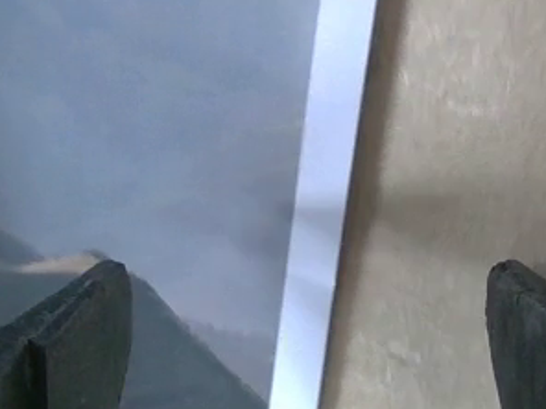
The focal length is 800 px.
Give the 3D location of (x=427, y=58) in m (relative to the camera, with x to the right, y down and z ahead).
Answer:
(0.029, -0.028, 0.149)

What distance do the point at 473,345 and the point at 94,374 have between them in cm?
7.4

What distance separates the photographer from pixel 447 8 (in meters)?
0.144

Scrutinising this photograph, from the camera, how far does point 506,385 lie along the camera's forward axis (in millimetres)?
136

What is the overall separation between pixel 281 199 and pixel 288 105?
2.0 cm

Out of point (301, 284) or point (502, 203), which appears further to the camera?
point (301, 284)

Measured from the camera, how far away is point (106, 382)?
0.133 metres

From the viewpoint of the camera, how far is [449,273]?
0.156m

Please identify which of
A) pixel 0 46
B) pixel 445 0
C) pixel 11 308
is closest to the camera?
pixel 445 0

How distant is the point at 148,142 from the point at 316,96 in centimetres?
4.6

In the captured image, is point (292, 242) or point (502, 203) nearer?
point (502, 203)

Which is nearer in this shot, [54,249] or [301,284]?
[301,284]

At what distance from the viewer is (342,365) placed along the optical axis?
0.570 ft

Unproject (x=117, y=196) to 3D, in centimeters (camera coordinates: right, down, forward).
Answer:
(-3.7, -0.2, 19.5)

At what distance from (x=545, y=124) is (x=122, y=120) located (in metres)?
0.096

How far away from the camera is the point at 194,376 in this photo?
195 mm

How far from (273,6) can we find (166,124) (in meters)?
0.039

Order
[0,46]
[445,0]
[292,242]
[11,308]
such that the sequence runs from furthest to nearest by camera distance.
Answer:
1. [11,308]
2. [0,46]
3. [292,242]
4. [445,0]

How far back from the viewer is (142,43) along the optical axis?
0.589ft

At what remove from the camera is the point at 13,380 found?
0.094 meters

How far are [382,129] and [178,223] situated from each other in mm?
56

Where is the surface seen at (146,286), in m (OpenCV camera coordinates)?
(-0.030, 0.020, 0.196)

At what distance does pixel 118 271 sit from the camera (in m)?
0.143
